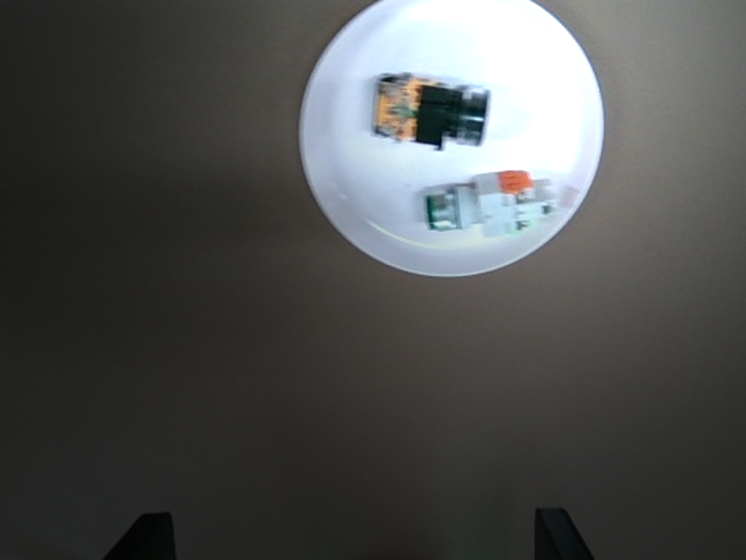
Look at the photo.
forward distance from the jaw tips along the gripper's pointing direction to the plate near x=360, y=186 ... 26.2 cm
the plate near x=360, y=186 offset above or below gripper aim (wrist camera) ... Up by 10.6 cm
